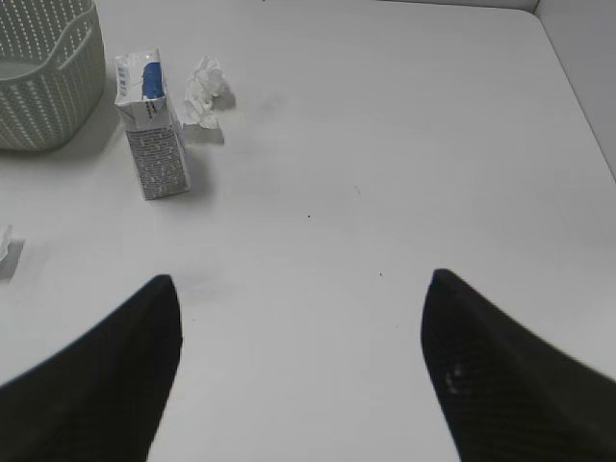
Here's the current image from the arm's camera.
Find the gripper displacement, left-right and up-down in the camera view, that aligns it with the basket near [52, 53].
[A] left by 192mm; up by 33mm [B] left by 192mm; down by 33mm [C] right by 192mm; down by 33mm [D] right by 192mm; up by 33mm
[A]

Teleop check — nudging the hand 500mm forward, would it still be short of the basket?
[A] Yes [B] No
[B]

